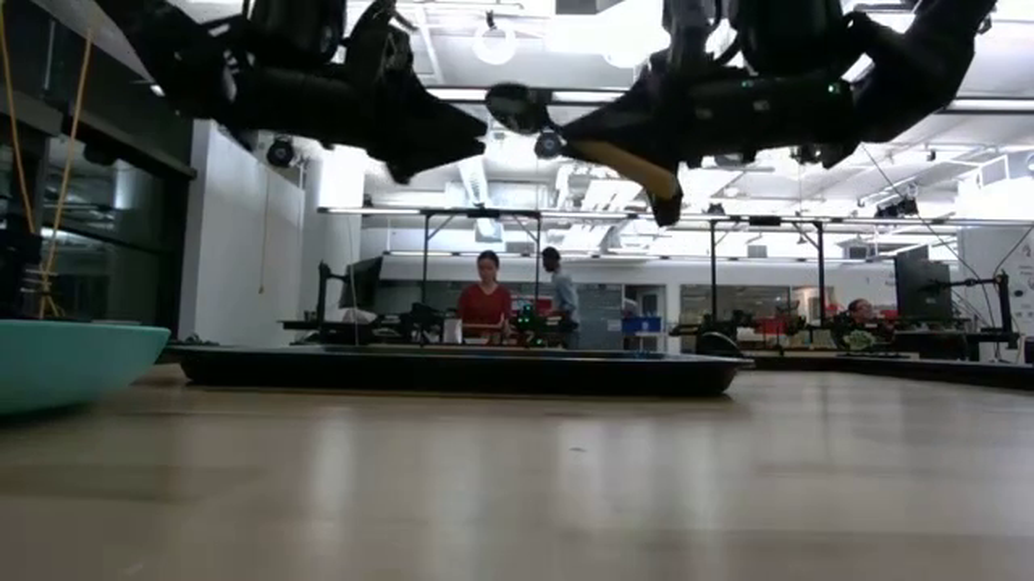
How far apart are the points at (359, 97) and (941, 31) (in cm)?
41.4
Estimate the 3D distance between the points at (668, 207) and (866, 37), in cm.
17.5
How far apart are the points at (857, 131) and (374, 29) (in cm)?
35.6
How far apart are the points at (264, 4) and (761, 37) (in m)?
0.414
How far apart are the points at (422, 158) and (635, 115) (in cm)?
19.7
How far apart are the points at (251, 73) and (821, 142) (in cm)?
46.0
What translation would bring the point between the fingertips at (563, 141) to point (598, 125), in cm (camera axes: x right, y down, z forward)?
2.5, -0.7, -1.8
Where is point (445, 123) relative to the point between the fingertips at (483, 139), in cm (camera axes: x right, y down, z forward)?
-3.0, -0.5, -3.1
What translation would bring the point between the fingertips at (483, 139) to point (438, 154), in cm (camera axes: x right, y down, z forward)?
-4.3, 0.8, 1.8
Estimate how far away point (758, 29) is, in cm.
40.3
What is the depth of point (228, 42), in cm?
41.9
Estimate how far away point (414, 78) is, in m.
0.426
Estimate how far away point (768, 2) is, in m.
0.395
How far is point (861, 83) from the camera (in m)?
0.393
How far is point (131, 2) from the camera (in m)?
0.417
